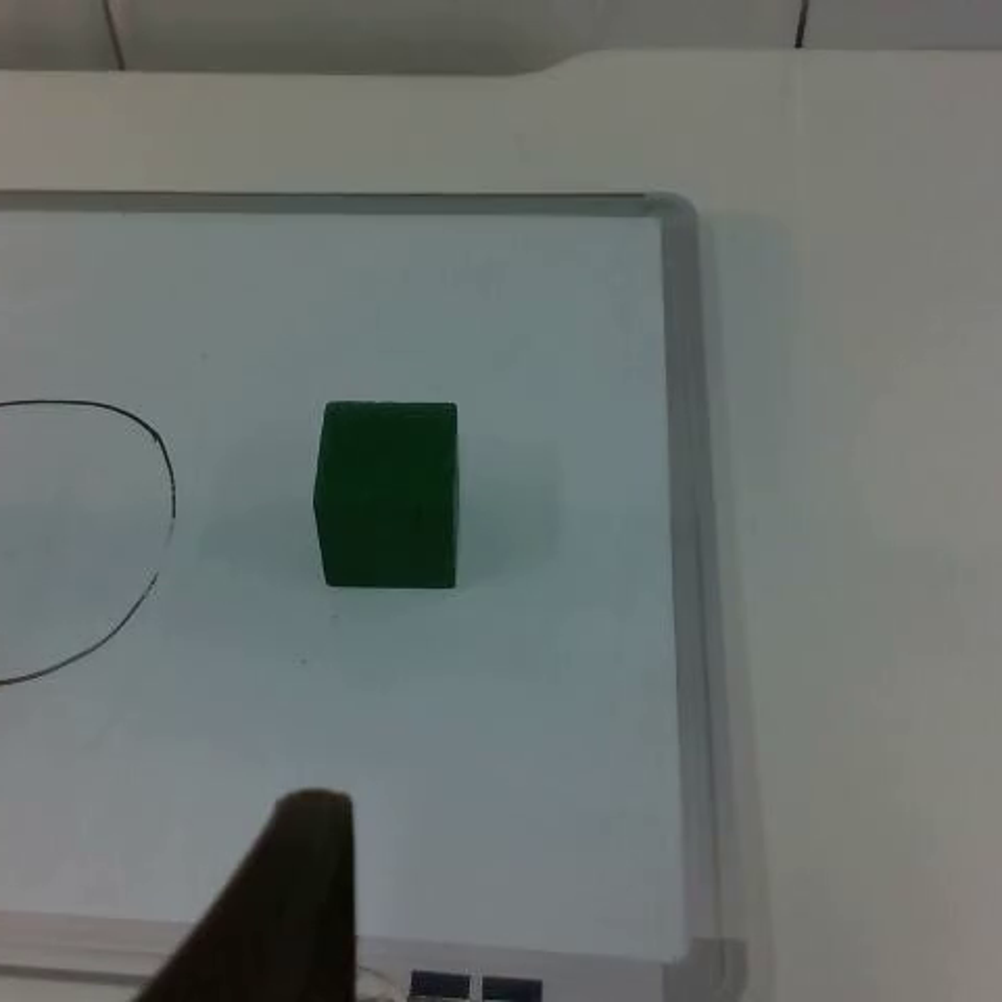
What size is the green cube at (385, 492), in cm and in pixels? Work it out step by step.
Physical size ≈ 6.7 cm
Edge pixels: (385, 403), (385, 587)
Apparent size = 587 - 403 = 184 px
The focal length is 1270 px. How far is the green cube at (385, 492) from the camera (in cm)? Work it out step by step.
Depth = focal length * physical size / apparent size = 1270 * 6.7 / 184 = 46.2 cm
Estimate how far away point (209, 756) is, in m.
0.43
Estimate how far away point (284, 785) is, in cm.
42.0
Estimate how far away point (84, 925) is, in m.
0.40
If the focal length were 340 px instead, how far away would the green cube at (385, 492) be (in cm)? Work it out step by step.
Depth = focal length * physical size / apparent size = 340 * 6.7 / 184 = 12.4 cm
